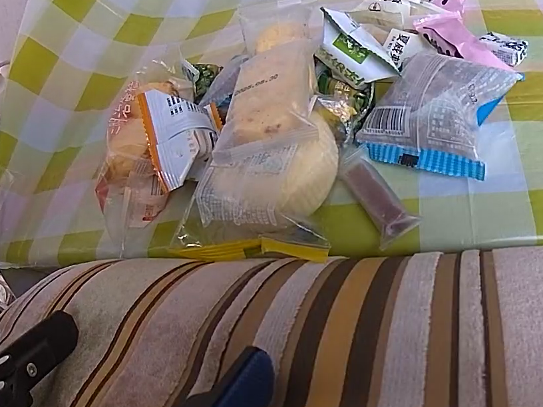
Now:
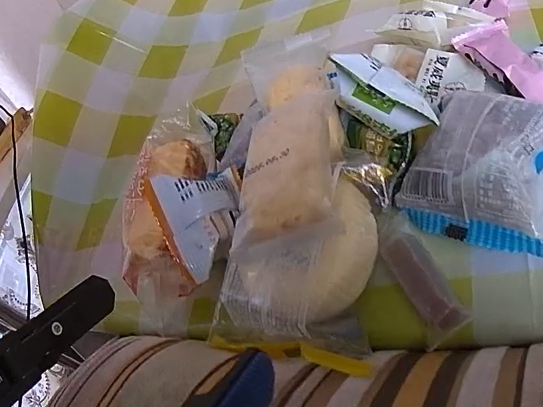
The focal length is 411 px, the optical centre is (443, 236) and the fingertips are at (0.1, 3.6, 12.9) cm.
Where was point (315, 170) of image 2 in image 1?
[299, 91]
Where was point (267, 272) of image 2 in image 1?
[242, 174]
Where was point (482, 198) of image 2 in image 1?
[433, 128]
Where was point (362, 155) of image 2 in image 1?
[332, 98]
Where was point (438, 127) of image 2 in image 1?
[399, 77]
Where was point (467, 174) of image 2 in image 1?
[422, 109]
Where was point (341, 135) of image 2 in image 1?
[314, 82]
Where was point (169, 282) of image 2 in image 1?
[138, 202]
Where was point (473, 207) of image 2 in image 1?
[425, 136]
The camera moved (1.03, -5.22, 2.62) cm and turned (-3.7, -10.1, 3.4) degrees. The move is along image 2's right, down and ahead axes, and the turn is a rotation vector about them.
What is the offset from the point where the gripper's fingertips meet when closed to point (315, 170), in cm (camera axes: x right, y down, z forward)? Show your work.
Match in image 1: (299, 91)
Lens distortion: too large to triangulate
Estimated depth: about 15.8 cm
Right of the camera: about -5.1 cm
Down from the camera: about -2.7 cm
Offset = (right, down, depth) - fingertips = (-5.1, -2.7, 15.8) - (0.1, 3.6, 12.9) = (-5.2, -6.3, 2.9) cm
Between the fingers? no
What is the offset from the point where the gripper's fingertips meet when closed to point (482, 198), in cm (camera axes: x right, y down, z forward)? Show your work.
Match in image 1: (433, 128)
Lens distortion: small
With the camera's turn undone = (433, 128) rotated by (3.7, 10.1, -3.4) degrees = (499, 96)
Disparity in y = 96 - 198 = -102 px
Pixels from centre = 96 - 236 = -140 px
Depth = (focal length * move down - pixels from centre * move ahead) / disparity = (411 * (-5.22) - (-140) * 2.62) / (-102) = (-2145.42 - (-366.8)) / (-102) = -1778.62 / (-102) = 17.4 cm
Right of the camera = (x - centre x) * depth / focal length = (482 - 443) * 17.4 / 411 = 1.7 cm
Down from the camera = (y - centre y) * depth / focal length = (198 - 236) * 17.4 / 411 = -1.6 cm
Offset = (right, down, depth) - fingertips = (1.7, -1.6, 17.4) - (0.1, 3.6, 12.9) = (1.6, -5.2, 4.5) cm
Between the fingers? no
